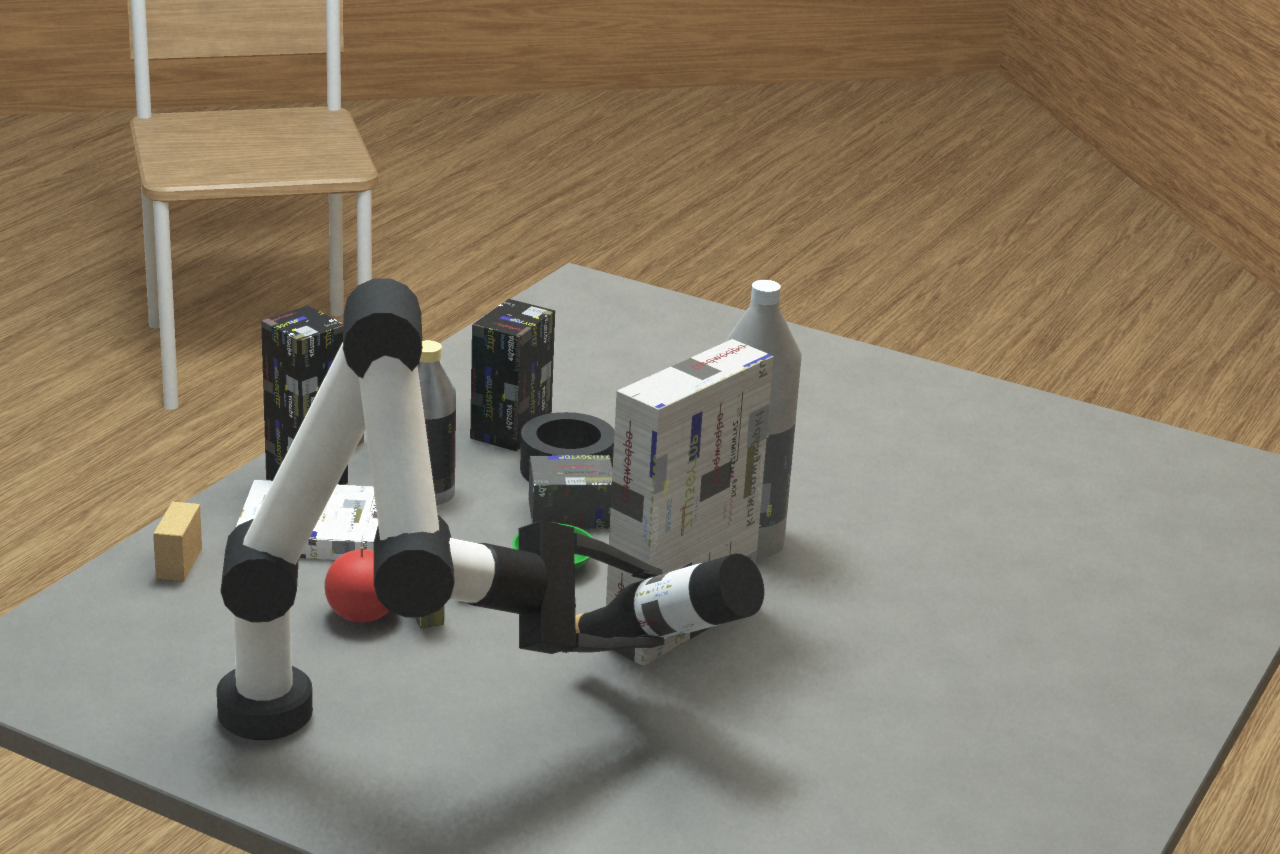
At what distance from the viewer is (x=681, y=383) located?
2.18 meters

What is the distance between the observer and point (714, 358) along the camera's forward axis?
7.332 ft

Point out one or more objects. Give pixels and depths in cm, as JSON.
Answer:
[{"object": "bottle", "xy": [680, 601], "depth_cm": 208.2}]

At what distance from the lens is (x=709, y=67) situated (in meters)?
6.20

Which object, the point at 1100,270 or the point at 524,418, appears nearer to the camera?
the point at 524,418

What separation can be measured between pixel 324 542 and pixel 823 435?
2.185ft

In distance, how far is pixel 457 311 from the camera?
15.744ft

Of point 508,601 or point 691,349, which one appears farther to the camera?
point 691,349

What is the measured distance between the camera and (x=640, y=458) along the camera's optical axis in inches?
85.33

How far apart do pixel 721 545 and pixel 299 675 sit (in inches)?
17.80

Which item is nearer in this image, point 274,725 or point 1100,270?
point 274,725

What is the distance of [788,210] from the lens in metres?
5.42

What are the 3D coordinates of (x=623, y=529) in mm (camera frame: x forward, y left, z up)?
(2217, 16, -102)

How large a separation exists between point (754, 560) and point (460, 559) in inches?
19.05

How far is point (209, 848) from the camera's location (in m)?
3.14

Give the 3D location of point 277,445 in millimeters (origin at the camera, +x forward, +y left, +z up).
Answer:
(2531, 412, -21)

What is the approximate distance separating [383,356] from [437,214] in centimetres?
337.2

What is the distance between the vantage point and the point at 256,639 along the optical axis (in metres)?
2.08
